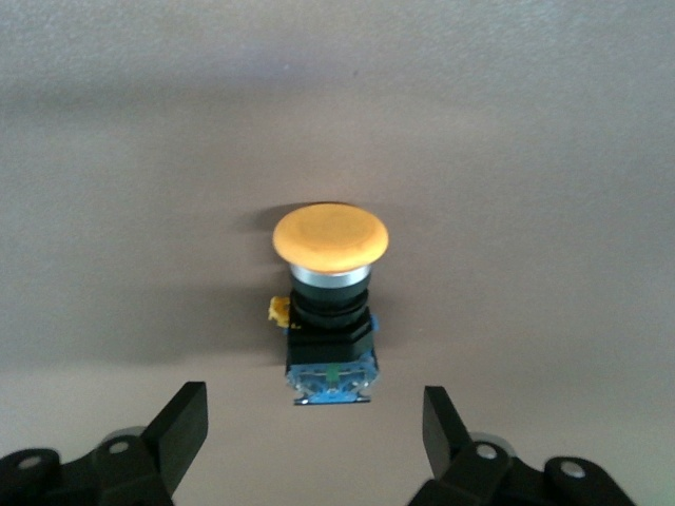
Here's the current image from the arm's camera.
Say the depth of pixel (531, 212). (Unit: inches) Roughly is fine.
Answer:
about 6 inches
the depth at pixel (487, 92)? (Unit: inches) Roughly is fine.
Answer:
about 5 inches
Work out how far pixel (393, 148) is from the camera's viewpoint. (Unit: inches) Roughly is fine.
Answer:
about 6 inches
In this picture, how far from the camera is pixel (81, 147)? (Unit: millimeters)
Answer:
about 136 millimeters
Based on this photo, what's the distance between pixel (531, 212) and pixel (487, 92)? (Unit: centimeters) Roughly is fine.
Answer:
about 5 centimeters
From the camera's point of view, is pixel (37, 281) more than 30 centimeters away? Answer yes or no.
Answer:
no
